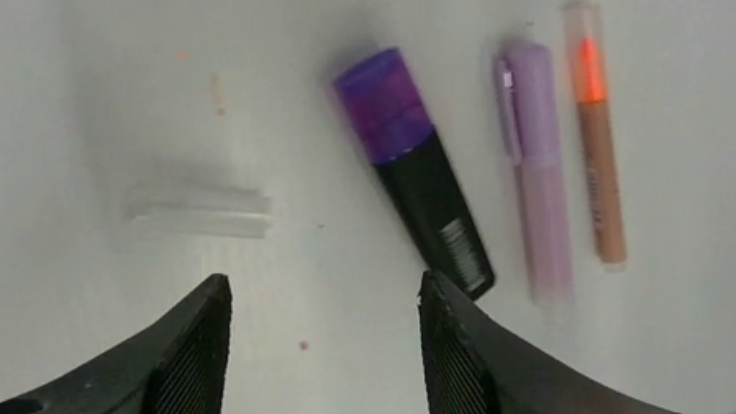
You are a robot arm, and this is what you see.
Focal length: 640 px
To check whether a tray fits between them, you run a ruler from the orange pen at [579, 15] toward the purple cap at [379, 97]. Which way in the picture does it point, left or right? Format: JSON
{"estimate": "left"}
Which way would you flick the pale pink pen at [525, 81], left or right from the camera's view, to shrink its gap to the purple cap at [379, 97]? Format: JSON
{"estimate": "left"}
